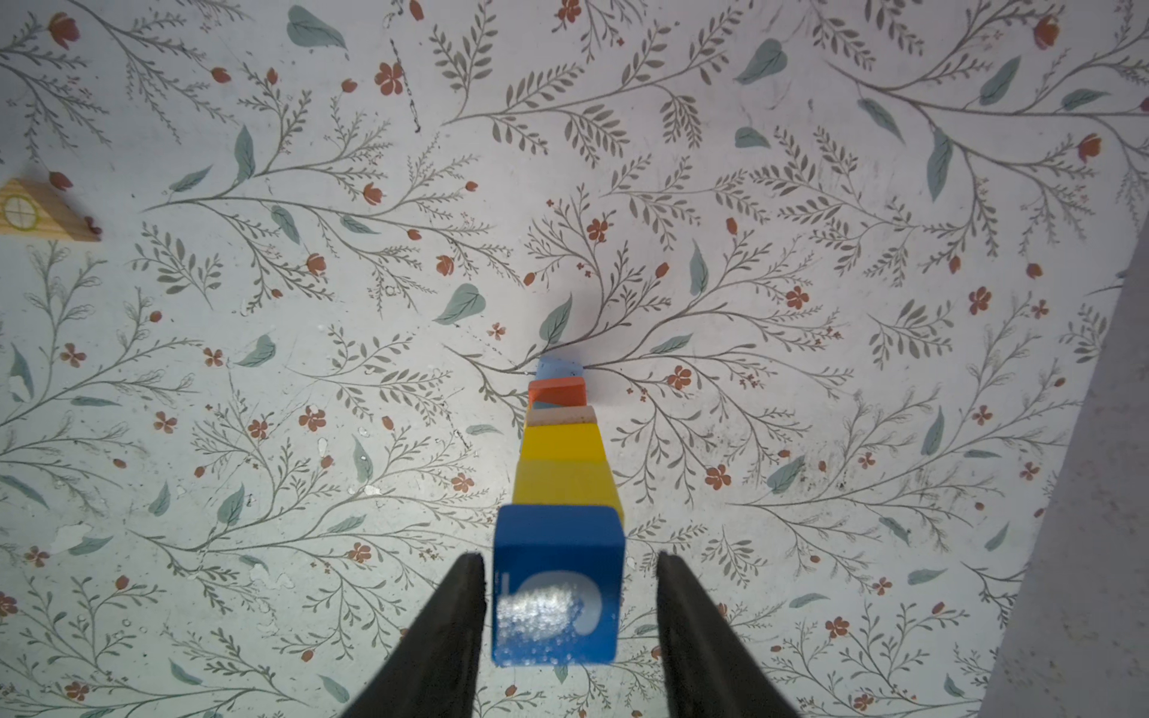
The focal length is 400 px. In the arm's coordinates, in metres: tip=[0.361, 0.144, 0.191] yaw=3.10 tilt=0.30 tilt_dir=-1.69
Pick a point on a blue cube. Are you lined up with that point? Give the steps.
Blue cube: at (556, 584)
Spot straight below the gripper: (566, 578)
Error right in the image ≈ -0.002 m
Error up in the image ≈ 0.003 m
Image right, in the arm's axes = (cos(yaw), sin(yaw)) = (cos(3.10), sin(3.10)) = (-0.999, 0.042)
Image up, in the arm's axes = (-sin(yaw), cos(yaw)) = (-0.042, -0.999)
Move = error right × image right + error up × image up = -0.002 × (-0.999, 0.042) + 0.003 × (-0.042, -0.999) = (0.002, -0.003) m
Target = tip + move = (0.361, 0.144) + (0.002, -0.003) = (0.363, 0.141) m
Length of the move = √(0.002² + (-0.003)²) = 0.004 m
Lined up (within 0.02 m)? 0.004 < 0.02, so yes
